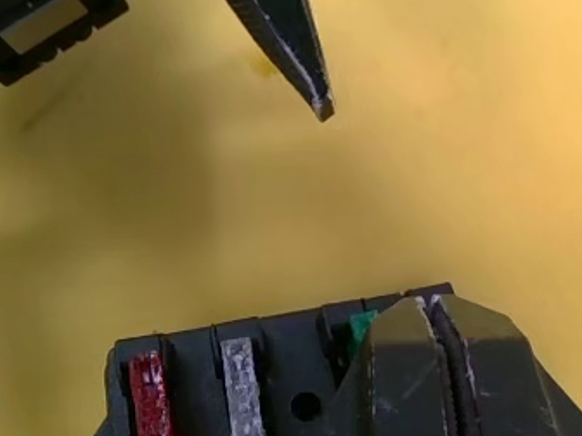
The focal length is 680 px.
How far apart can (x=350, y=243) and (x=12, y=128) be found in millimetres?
92

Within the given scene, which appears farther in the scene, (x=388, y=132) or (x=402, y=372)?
(x=388, y=132)

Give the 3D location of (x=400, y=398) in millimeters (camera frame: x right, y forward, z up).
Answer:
(11, 67, -18)

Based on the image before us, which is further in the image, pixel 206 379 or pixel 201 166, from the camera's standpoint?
pixel 201 166

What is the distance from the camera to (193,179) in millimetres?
162

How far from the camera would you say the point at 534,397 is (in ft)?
0.218

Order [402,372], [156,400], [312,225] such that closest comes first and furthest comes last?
[402,372]
[156,400]
[312,225]

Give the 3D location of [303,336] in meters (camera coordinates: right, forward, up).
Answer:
(0.003, 0.123, -0.022)

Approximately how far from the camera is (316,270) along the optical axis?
0.143 m

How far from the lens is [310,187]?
6.07 inches

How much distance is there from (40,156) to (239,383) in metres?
0.089

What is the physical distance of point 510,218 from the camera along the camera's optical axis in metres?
0.139

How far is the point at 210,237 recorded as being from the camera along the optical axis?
0.153m

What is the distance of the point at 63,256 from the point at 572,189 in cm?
11.2

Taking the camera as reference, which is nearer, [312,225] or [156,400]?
[156,400]

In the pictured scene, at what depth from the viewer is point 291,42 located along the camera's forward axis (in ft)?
0.381

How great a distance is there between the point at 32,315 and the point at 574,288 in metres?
0.112

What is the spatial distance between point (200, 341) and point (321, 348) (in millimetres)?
22

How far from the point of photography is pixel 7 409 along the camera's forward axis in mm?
139

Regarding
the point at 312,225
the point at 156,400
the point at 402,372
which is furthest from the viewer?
the point at 312,225

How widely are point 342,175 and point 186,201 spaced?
36mm

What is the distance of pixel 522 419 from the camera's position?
6.4 centimetres

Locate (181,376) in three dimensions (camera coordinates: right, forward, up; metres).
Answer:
(-0.019, 0.120, -0.028)
